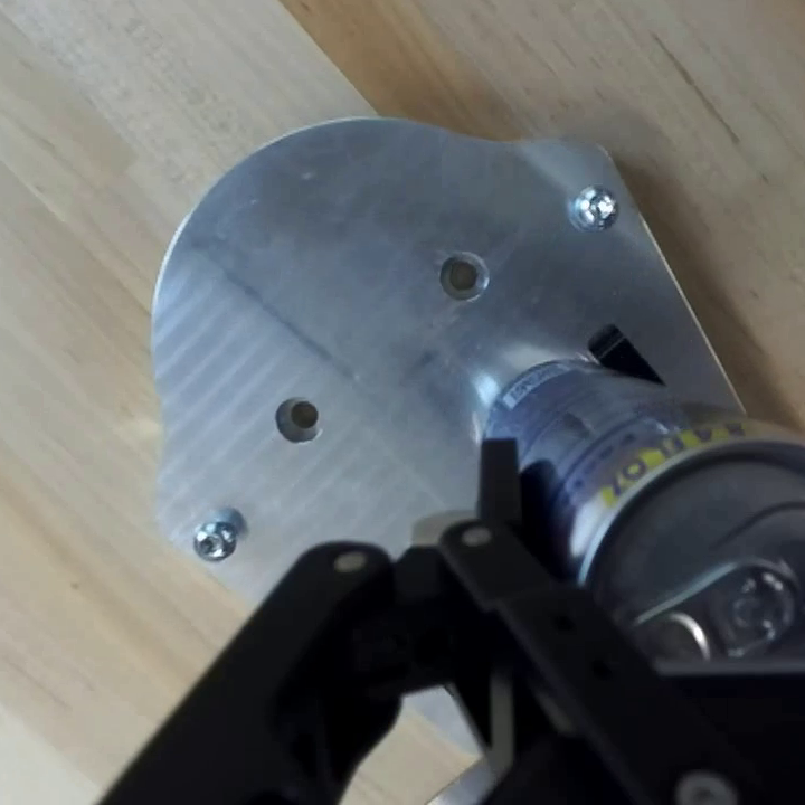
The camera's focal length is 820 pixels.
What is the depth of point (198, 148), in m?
0.273
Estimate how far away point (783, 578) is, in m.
0.134
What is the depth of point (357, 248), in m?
0.257
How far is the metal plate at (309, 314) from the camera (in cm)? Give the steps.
Real size ≈ 16.6 cm
Opposite edges: (164, 422), (639, 214)
Apparent size = √((639 - 164)² + (422 - 214)²) = 519 px
Distance = focal length · real size / apparent size = 820 · 16.6 / 519 = 26.2 cm
